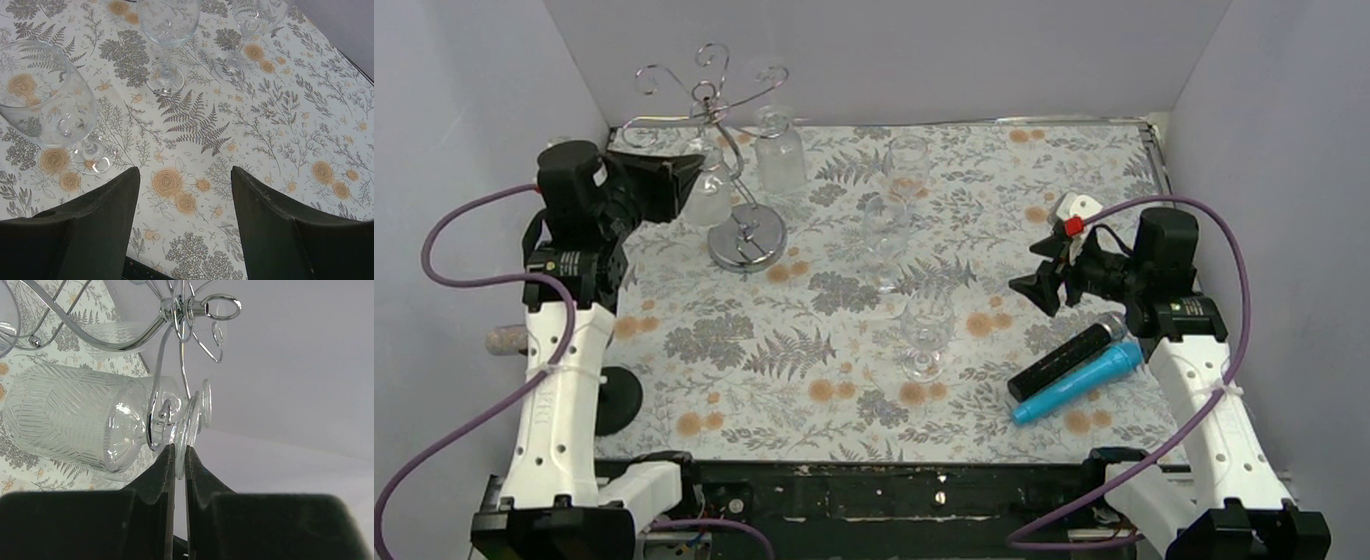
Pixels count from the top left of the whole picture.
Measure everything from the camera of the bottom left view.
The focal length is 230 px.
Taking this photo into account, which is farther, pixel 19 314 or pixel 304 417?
pixel 304 417

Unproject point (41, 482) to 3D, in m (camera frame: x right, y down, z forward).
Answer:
(-0.289, 0.125, 0.467)

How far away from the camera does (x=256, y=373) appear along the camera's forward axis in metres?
0.685

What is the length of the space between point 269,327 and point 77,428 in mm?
534

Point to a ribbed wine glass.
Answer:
(64, 420)

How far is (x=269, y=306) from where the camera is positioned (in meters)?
0.497

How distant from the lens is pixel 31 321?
39.3 centimetres

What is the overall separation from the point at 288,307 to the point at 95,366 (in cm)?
45.8

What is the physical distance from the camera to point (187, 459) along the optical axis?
115 mm

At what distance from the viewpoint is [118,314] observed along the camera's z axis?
1.994ft

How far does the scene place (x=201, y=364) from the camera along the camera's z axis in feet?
2.389

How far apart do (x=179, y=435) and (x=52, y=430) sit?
80 millimetres

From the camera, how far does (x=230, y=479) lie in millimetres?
944

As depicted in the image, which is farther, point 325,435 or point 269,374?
point 325,435

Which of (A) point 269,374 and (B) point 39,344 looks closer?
(B) point 39,344

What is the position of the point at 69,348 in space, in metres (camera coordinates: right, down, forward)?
(-0.238, -0.156, 0.478)

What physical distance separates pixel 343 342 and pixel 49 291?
620 mm

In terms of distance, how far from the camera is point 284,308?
0.491 metres
